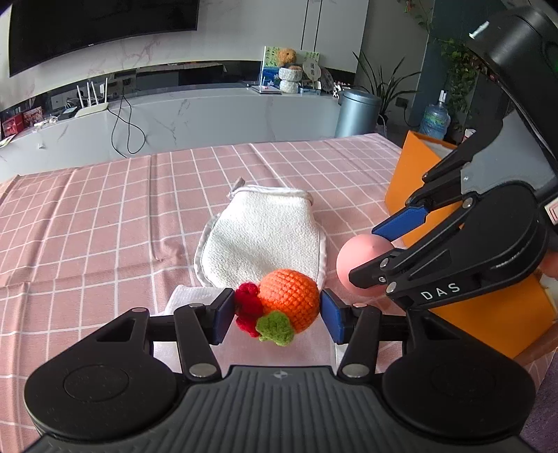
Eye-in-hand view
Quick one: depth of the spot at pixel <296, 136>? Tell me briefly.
Relative to the camera, the spot at pixel <296, 136> sits at a depth of 156.4 centimeters.
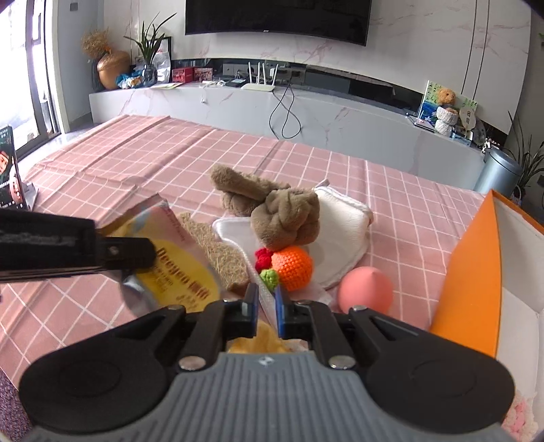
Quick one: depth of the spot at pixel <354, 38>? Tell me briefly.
Relative to the camera, the spot at pixel <354, 38> sits at a depth of 108.1 centimeters.
